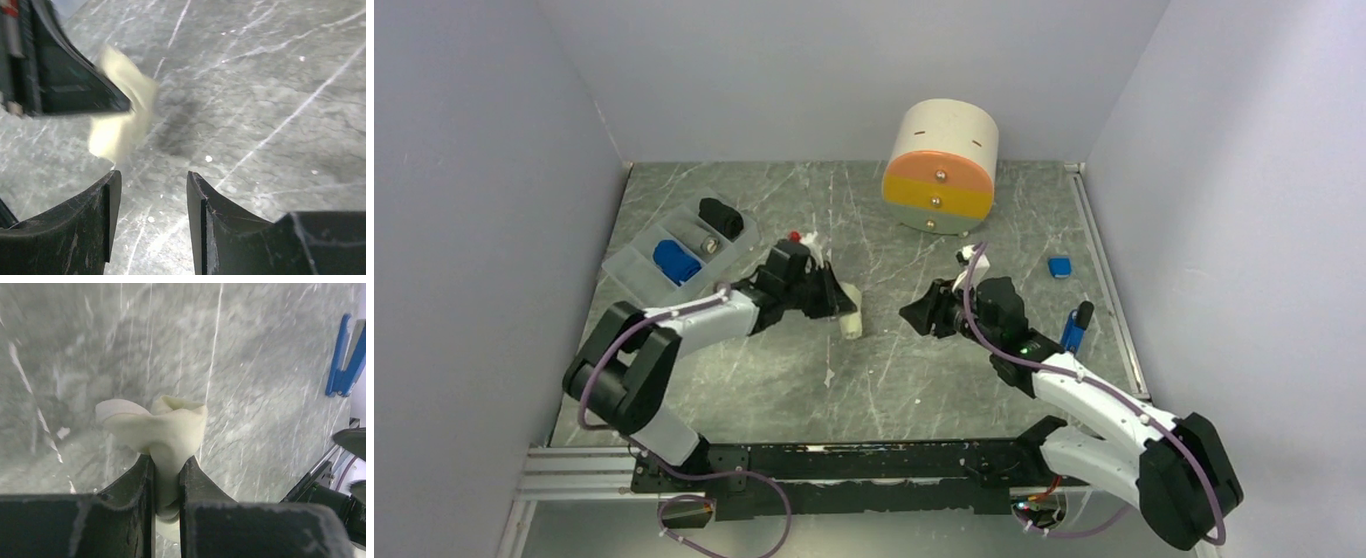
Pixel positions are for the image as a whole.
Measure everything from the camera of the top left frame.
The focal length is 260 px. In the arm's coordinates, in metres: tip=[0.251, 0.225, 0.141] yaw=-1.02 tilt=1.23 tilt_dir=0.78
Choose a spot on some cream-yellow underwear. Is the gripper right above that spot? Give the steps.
Cream-yellow underwear: pixel (122, 118)
Where the gripper would land: (231, 196)
Gap right in the image ≈ -0.073 m
Gap up in the image ≈ 0.070 m
Image right, in the arm's axes = (cos(yaw), sin(yaw)) = (cos(-1.02), sin(-1.02)) = (0.523, -0.852)
Image up, in the arm's axes = (-sin(yaw), cos(yaw)) = (0.852, 0.523)
Move = gap right × image right + gap up × image up = -0.073 × (0.523, -0.852) + 0.070 × (0.852, 0.523) = (0.021, 0.099) m
Goal = tip + move = (0.251, 0.225) + (0.021, 0.099) = (0.272, 0.324) m
Length of the move = √(0.021² + 0.099²) = 0.101 m
Lined up (within 0.02 m)? 0.101 ≥ 0.02, so no
